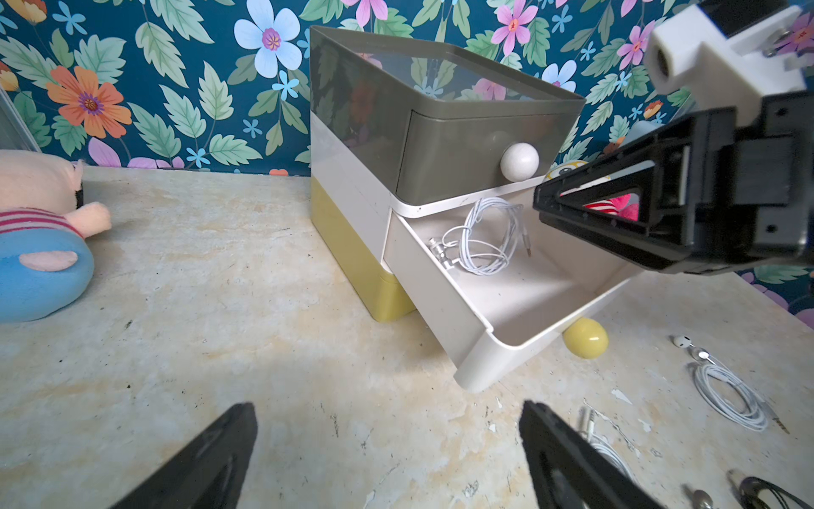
After a 2 inches push forward along its pointing axis, is the end effector still shy of the drawer at (x=481, y=327)? Reply YES or NO. YES
need to line the fingers up with the drawer at (x=481, y=327), which way, left or right? right
